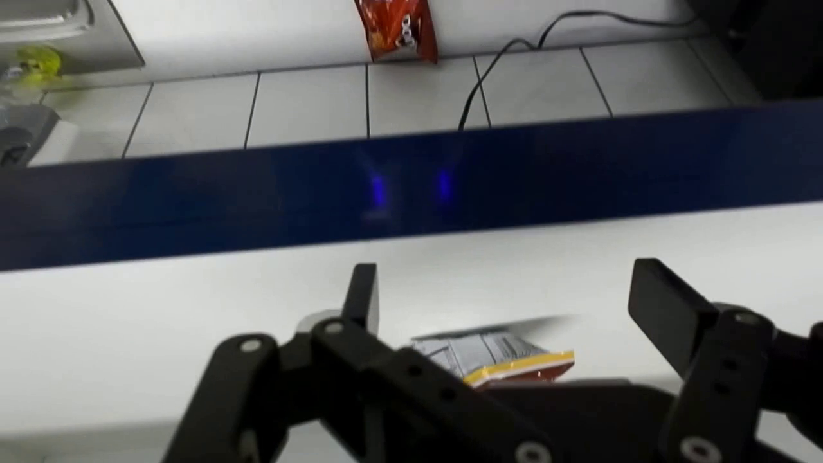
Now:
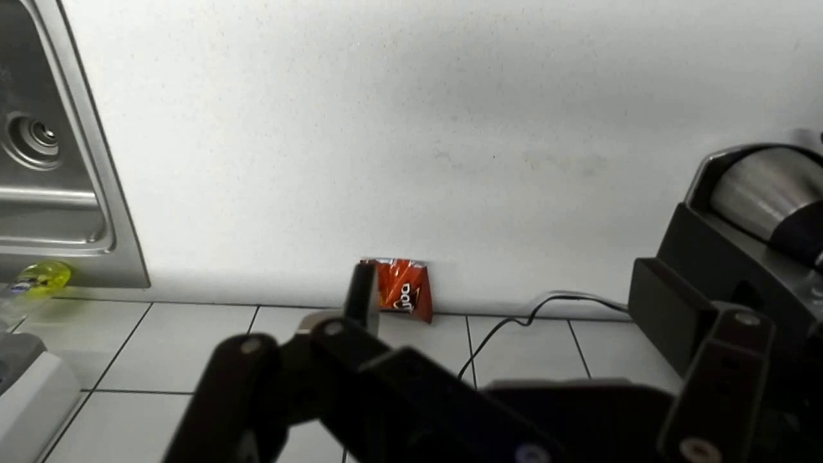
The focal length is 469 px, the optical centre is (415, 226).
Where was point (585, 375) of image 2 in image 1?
[598, 94]
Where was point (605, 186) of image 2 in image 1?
out of view
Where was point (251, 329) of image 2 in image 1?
[257, 94]
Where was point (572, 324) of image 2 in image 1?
[585, 51]
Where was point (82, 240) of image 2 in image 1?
[59, 17]
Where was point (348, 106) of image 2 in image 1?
out of view
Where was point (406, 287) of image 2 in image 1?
[407, 19]
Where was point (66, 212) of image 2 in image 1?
out of view
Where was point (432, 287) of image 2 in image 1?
[435, 24]
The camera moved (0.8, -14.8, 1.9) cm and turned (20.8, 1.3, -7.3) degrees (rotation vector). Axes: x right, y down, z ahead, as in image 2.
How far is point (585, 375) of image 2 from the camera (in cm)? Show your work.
Match in image 1: (598, 94)
Lens distortion: small
Corrected for the turn = (598, 94) rotated by (-20.8, -1.3, 7.3) degrees = (585, 290)
Parallax in y = 290 − 375 = -85 px
Pixels from centre = 290 − 226 = 64 px
Depth = (focal length × move down − pixels from centre × move ahead) ÷ parallax = (469 × (-14.8) − 64 × 1.9) ÷ (-85) = (-6941.2 − 121.6) ÷ (-85) = -7062.8 ÷ (-85) = 83.1 cm
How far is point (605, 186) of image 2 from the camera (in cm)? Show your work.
Match in image 1: out of view, so can't triangulate
Depth ≈ 77.5 cm
